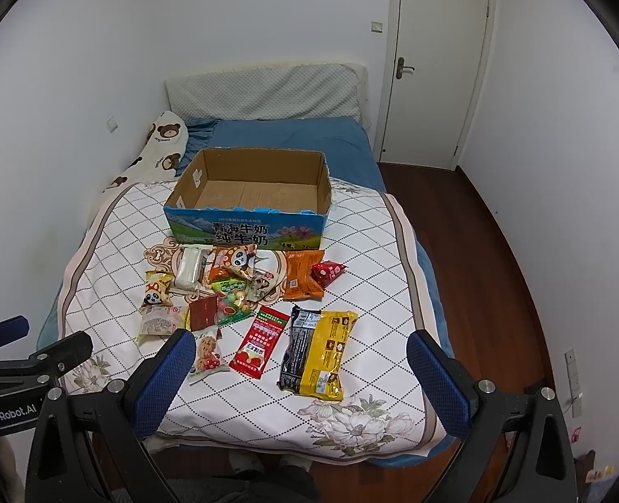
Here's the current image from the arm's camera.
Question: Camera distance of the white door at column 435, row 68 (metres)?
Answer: 1.428 m

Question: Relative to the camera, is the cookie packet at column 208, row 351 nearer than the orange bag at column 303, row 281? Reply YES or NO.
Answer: YES

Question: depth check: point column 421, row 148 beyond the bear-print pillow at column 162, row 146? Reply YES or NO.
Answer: YES

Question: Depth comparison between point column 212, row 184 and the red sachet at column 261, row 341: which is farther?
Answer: point column 212, row 184

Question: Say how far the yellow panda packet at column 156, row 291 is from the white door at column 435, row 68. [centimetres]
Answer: 222.9 cm

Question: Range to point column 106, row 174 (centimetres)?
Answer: 107.5 cm

